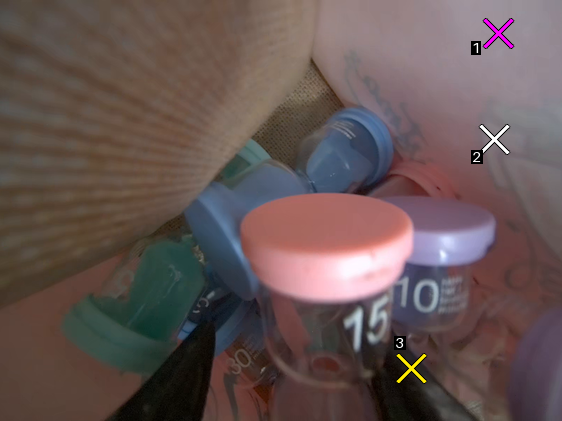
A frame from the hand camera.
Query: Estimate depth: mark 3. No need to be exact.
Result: 70 mm.
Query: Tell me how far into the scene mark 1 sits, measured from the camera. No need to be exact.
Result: 58 mm.
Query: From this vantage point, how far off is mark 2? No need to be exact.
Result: 74 mm.
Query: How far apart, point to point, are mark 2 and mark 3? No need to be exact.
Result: 73 mm.
